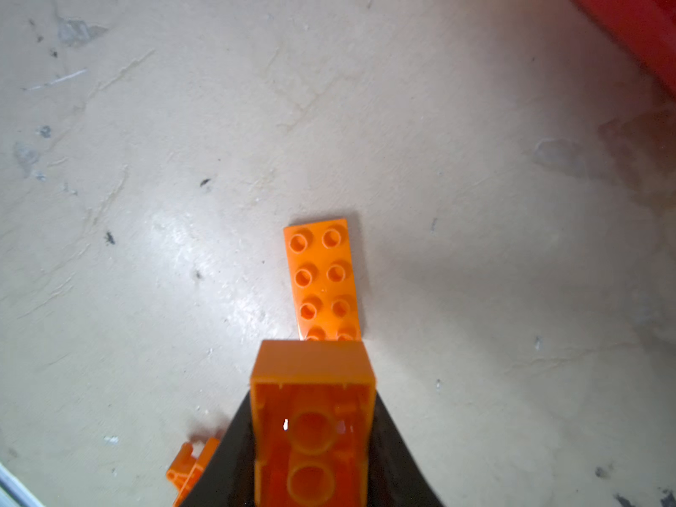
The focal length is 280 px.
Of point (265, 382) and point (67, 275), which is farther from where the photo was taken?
point (67, 275)

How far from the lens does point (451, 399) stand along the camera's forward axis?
0.536ft

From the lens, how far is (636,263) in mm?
150

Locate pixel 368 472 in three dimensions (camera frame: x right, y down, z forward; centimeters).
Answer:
(0.8, 5.6, 8.0)

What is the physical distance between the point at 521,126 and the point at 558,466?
16.9cm

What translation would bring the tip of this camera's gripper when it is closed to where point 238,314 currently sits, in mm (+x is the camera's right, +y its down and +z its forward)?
(-46, -17, 62)

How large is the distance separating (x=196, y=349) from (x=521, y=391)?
0.591 ft

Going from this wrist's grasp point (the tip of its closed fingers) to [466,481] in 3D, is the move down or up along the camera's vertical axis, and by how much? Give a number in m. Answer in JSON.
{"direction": "down", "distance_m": 0.072}

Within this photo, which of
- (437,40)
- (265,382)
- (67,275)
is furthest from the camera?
(67,275)

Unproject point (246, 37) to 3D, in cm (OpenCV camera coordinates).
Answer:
(-4.5, -9.8, 13.3)

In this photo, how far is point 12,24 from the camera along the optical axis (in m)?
0.131

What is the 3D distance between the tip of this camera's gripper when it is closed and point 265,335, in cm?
7.1

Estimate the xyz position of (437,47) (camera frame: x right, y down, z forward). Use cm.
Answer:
(4.4, -8.8, 13.4)

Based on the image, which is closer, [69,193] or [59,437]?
[69,193]

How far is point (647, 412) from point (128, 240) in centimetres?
28.7

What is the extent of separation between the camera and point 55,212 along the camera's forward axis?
5.81 inches

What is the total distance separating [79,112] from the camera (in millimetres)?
139

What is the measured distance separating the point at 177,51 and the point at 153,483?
0.243 meters

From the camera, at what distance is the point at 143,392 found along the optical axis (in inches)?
6.53

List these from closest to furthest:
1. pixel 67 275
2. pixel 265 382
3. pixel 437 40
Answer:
pixel 265 382 < pixel 437 40 < pixel 67 275

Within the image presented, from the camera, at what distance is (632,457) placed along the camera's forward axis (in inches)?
6.59

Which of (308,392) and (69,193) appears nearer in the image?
(308,392)

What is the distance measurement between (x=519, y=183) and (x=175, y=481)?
22.9cm

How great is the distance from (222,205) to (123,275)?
0.072 meters

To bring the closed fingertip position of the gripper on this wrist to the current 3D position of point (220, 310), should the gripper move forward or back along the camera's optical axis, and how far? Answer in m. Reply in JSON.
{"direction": "forward", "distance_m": 0.062}

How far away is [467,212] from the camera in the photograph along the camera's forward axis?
0.481 feet

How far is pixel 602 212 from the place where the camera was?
0.146m
